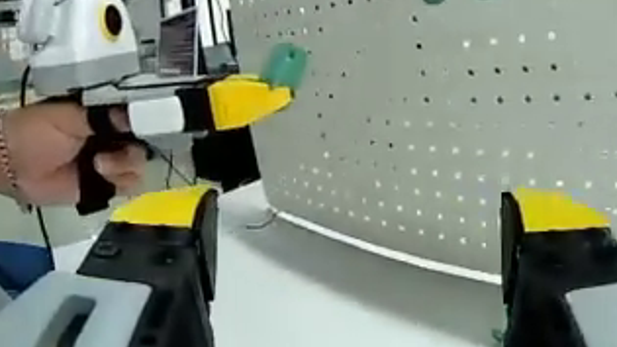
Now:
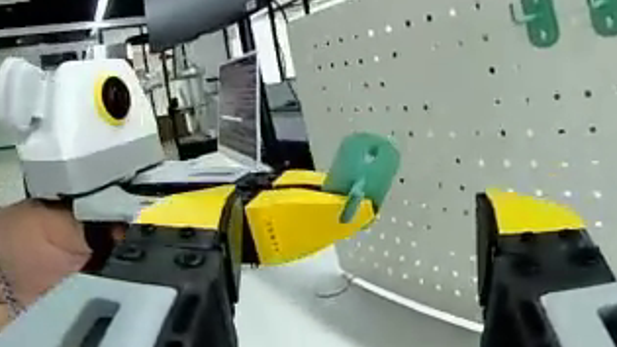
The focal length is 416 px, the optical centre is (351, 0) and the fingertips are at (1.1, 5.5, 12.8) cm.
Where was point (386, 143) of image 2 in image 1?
[300, 50]
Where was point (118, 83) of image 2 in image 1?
[114, 10]
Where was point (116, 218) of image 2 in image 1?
[114, 101]
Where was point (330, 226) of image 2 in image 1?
[262, 100]
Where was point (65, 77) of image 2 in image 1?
[77, 3]
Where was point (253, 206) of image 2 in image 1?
[214, 87]
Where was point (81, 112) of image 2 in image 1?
[90, 28]
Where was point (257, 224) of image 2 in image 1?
[216, 102]
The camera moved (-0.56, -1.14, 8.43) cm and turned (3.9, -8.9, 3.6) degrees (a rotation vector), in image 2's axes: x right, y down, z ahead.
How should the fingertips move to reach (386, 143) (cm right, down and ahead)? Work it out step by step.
Same point in image 1: (300, 50)
Lens distortion: too large to triangulate
Depth ≈ 15.9 cm
Right of the camera ≈ 1.4 cm
Down from the camera ≈ 5.7 cm
Offset = (right, down, depth) - fingertips = (1.4, 5.7, 15.9) - (1.1, 5.5, 12.8) = (0.3, 0.2, 3.1) cm
Would closing now pinch that exact spot? no
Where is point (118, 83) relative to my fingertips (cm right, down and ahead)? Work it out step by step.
Same point in image 1: (114, 10)
Lens distortion: too large to triangulate
Depth ≈ 18.5 cm
Right of the camera ≈ -11.9 cm
Down from the camera ≈ 4.2 cm
Offset = (right, down, depth) - fingertips = (-11.9, 4.2, 18.5) - (1.1, 5.5, 12.8) = (-13.0, -1.3, 5.7) cm
Would closing now pinch that exact spot? no
